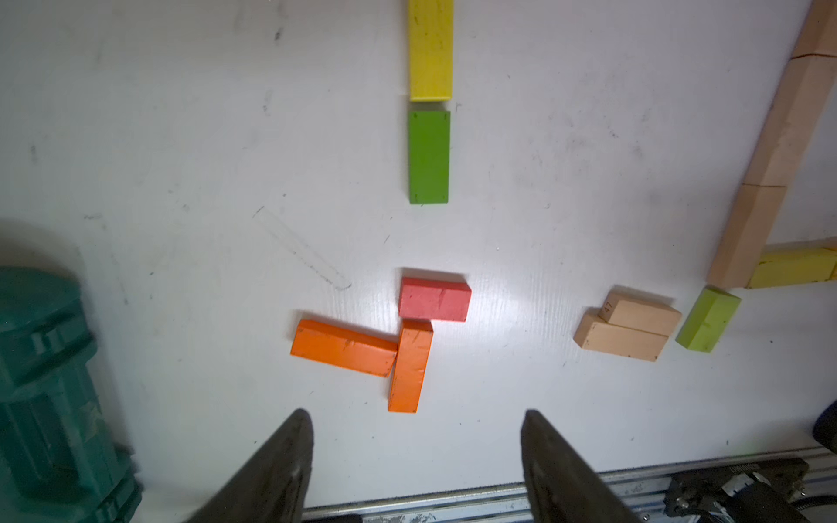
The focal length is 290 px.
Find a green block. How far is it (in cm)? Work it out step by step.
Position in the image: (428, 156)
Endpoints: (408, 153), (449, 153)
Span in pixels = 449 - 408 = 41 px
True span ≈ 3.0 cm
Depth = focal length * true span / span in pixels = 290 * 3.0 / 41 = 21.2 cm
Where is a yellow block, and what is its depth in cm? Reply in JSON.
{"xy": [431, 49], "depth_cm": 19.0}
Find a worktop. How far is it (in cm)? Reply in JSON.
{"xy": [135, 135], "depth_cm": 19.8}
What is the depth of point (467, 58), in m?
0.204
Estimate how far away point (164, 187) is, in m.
0.210
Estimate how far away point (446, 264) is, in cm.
25.2
